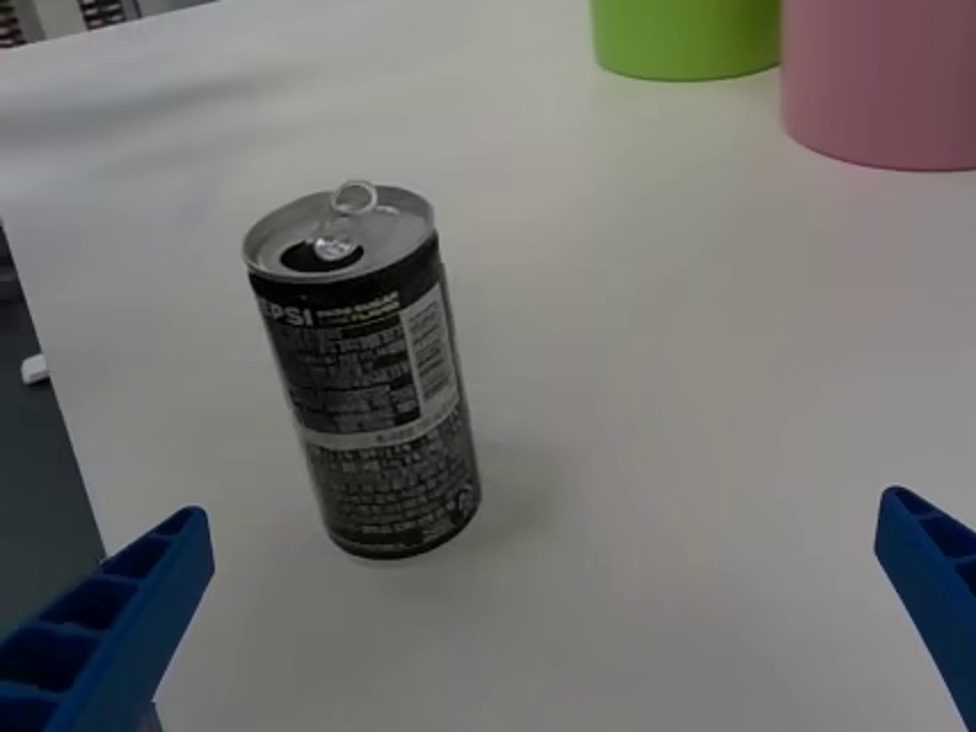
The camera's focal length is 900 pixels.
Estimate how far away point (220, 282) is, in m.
0.438
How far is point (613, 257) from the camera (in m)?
0.423
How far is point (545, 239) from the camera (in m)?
0.446
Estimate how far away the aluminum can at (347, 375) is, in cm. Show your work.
Physical size ≈ 4.9 cm
Edge pixels: (284, 390), (456, 352)
Apparent size = √((456 - 284)² + (390 - 352)²) = 176 px
Distance = focal length · physical size / apparent size = 900 · 4.9 / 176 = 25.1 cm
